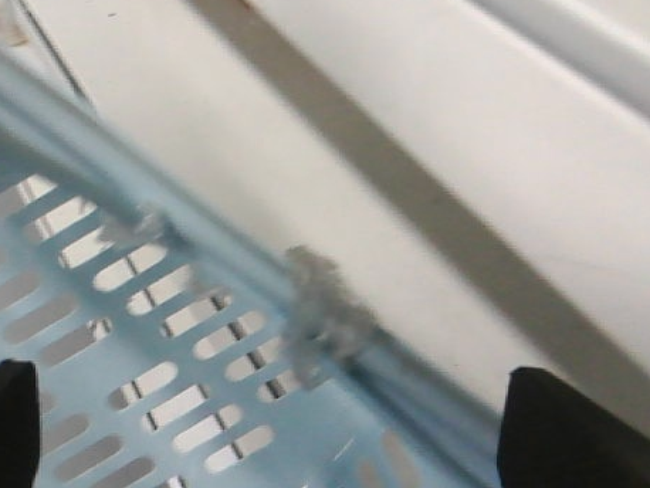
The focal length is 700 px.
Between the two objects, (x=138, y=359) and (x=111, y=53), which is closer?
(x=138, y=359)

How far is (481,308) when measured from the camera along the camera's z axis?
0.444 m

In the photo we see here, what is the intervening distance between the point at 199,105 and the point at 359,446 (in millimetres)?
366

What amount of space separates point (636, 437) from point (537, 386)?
0.017 metres

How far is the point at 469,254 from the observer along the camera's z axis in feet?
1.549

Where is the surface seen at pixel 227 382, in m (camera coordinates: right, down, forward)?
(-0.046, 0.066, 0.333)

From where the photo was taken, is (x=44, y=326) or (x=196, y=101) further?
(x=196, y=101)

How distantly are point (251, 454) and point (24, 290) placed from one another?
13.0 centimetres

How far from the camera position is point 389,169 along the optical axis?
530mm

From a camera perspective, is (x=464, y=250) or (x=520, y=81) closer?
(x=520, y=81)

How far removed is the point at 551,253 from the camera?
159 millimetres

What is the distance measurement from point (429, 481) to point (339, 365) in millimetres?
30

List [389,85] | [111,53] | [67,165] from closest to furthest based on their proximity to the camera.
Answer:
[67,165], [389,85], [111,53]

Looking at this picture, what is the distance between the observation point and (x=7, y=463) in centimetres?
10.1

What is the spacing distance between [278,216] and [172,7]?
1.054 feet

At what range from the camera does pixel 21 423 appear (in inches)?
4.14

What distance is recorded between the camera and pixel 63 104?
0.479 feet

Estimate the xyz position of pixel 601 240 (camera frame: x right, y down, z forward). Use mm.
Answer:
(56, -1, 148)

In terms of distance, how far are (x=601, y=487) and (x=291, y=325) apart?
0.063m

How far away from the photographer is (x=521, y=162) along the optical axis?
158mm

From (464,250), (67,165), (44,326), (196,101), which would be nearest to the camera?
(67,165)

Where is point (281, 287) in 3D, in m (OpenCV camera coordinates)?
(-0.009, 0.009, 0.140)

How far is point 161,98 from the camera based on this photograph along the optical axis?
0.600m
